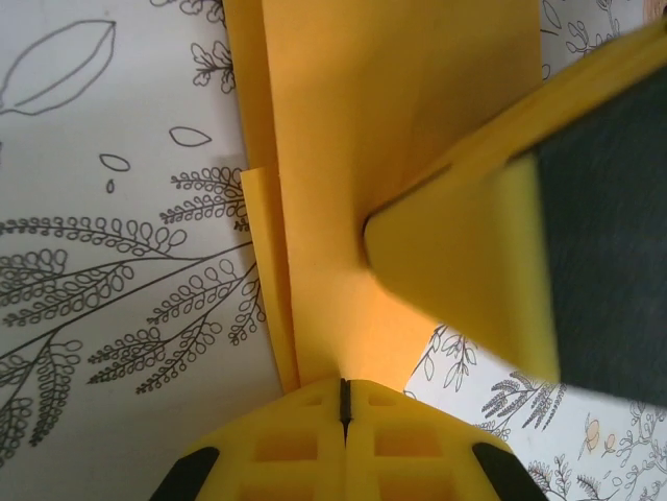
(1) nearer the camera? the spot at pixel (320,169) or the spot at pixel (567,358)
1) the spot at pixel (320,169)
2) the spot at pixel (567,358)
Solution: 2)
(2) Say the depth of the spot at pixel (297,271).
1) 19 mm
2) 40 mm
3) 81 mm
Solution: 3)
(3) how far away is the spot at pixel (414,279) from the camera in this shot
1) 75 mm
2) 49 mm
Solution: 1)
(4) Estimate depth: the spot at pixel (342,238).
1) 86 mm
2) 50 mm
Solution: 1)
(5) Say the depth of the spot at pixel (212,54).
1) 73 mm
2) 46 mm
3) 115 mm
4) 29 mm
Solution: 1)
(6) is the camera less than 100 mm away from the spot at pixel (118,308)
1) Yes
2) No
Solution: 1)
